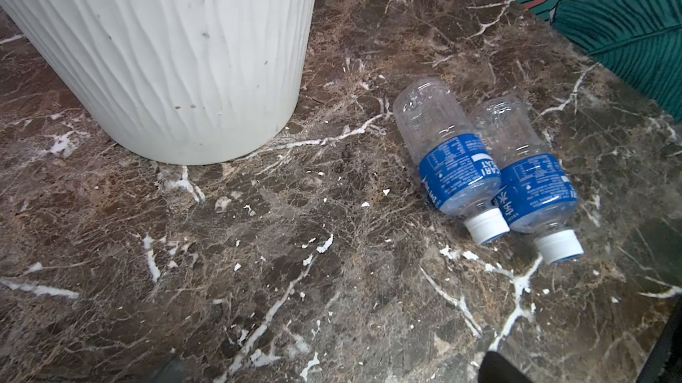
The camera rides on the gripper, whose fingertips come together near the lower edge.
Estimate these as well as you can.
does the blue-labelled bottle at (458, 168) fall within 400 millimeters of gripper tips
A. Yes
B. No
A. Yes
